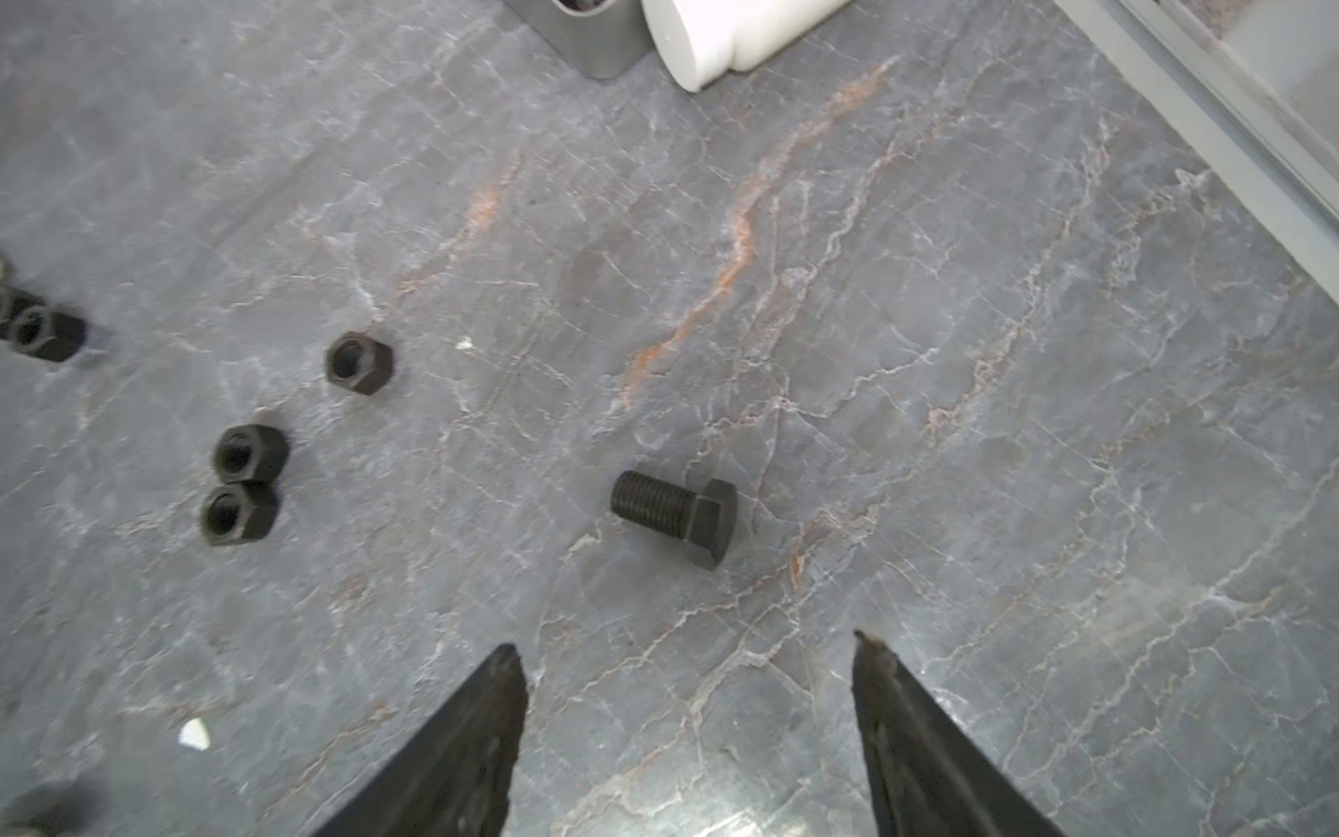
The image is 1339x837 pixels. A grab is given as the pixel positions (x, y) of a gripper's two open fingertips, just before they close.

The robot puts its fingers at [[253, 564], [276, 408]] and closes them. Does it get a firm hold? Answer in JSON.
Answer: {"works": true}

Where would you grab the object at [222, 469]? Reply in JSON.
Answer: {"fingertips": [[206, 484], [305, 483]]}

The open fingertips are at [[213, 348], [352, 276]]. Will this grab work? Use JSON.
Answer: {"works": false, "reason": "misses"}

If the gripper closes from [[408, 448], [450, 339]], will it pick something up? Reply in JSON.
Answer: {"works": false, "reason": "misses"}

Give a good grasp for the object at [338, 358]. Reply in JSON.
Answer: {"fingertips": [[343, 419], [392, 317]]}

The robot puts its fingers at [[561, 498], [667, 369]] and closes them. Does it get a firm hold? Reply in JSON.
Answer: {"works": false, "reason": "misses"}

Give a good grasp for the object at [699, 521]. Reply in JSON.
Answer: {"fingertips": [[665, 595], [681, 448]]}

